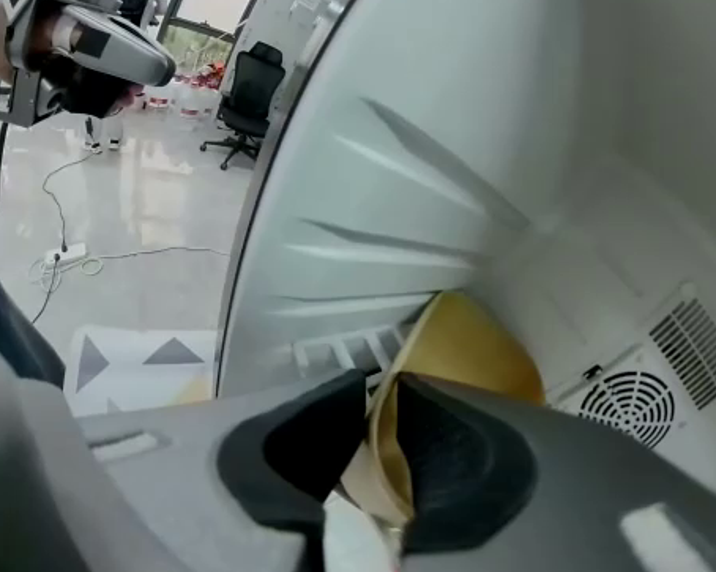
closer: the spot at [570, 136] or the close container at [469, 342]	the spot at [570, 136]
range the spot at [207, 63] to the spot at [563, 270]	365 cm
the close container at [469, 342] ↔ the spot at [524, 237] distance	10 cm
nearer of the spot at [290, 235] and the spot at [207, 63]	the spot at [290, 235]
